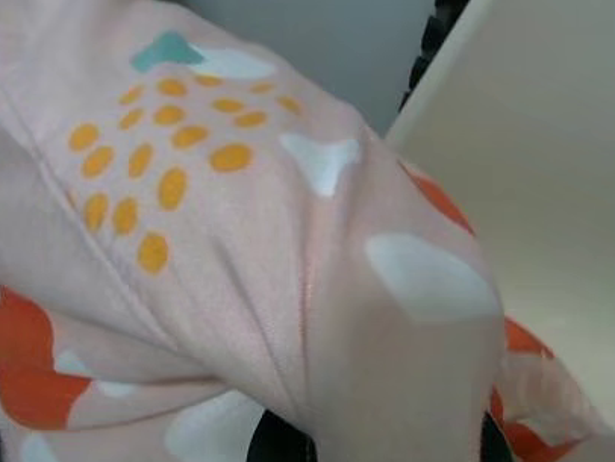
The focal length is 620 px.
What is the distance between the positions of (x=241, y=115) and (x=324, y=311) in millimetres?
55

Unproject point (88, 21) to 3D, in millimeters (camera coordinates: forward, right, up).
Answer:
(167, -59, 56)

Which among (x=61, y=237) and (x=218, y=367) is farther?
(x=61, y=237)

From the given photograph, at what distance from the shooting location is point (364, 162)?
0.314 ft

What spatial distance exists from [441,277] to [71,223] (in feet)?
0.249

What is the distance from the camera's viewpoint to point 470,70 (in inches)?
14.11

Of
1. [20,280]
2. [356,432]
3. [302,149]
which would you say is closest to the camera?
[356,432]

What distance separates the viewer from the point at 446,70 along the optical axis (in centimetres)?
35.8

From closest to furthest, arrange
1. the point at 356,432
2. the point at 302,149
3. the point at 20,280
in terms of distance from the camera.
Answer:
the point at 356,432, the point at 302,149, the point at 20,280

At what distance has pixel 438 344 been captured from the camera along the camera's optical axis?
7.0 centimetres

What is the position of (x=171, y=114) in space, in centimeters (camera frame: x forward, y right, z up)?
(12.2, -2.6, 2.3)

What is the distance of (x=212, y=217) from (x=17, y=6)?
5.14 inches

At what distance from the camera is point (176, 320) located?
0.089 metres

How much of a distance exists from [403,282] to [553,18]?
326mm

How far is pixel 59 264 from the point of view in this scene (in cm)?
12.2

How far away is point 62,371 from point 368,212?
0.280 ft

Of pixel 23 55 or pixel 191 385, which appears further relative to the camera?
pixel 23 55

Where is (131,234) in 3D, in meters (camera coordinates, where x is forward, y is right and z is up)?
(0.104, -0.029, -0.001)

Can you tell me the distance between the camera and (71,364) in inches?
5.10

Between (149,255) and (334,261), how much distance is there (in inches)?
1.40

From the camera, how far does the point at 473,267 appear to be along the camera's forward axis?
80mm

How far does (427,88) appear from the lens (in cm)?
36.3

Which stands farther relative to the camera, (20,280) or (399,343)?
(20,280)
